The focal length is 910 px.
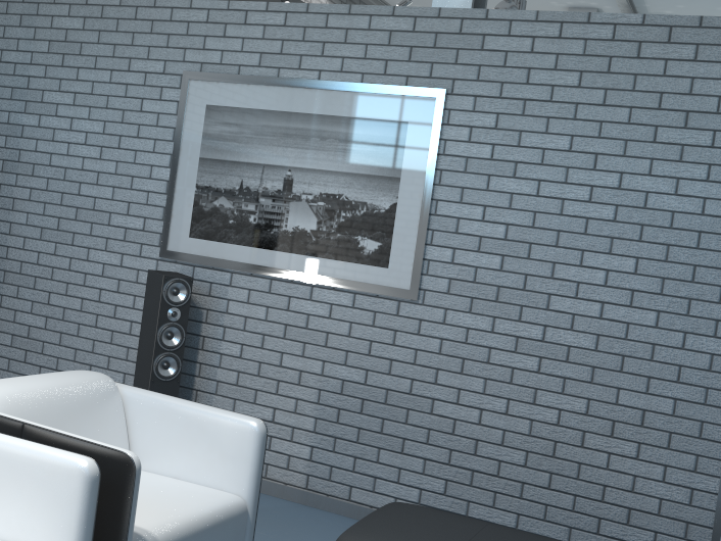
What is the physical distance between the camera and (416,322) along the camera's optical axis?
4.32 meters

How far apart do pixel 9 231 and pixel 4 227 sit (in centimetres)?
5

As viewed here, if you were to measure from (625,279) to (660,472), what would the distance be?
835mm

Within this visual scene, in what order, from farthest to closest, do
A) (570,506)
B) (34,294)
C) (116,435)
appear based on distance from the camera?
(34,294)
(570,506)
(116,435)

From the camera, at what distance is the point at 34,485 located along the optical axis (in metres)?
2.63

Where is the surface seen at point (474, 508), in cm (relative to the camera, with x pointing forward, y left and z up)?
(421, -53, -110)

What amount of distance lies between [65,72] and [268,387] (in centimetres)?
218

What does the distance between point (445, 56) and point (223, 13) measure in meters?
1.28

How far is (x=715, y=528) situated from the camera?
3799mm

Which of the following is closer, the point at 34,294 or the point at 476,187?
the point at 476,187

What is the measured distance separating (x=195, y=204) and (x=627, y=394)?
2378 mm

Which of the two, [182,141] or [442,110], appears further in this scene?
[182,141]

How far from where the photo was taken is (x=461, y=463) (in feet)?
13.9

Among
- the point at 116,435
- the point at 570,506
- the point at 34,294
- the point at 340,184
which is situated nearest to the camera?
the point at 116,435

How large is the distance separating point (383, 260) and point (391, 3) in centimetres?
677

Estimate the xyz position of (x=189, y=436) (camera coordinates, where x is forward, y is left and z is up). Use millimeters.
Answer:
(3461, 651, -631)

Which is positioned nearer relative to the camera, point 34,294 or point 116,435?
point 116,435

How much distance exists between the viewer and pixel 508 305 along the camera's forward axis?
13.6ft

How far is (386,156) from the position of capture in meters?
4.37

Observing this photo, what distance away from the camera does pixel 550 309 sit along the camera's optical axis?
4075mm

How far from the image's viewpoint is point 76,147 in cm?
514

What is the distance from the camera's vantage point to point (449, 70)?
168 inches

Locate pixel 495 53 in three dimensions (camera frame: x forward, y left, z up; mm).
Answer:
(4179, -628, 1007)
